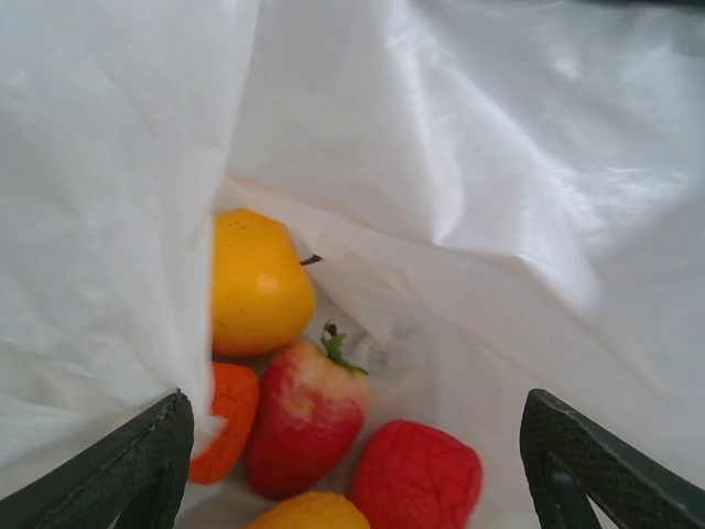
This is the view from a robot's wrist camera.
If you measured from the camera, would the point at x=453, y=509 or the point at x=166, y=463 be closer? point at x=166, y=463
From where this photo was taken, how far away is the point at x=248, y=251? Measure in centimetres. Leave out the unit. 20.5
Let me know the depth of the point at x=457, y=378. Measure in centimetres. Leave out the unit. 28.9
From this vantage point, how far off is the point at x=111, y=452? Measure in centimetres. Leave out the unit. 6.8
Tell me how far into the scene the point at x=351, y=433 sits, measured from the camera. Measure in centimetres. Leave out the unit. 21.3
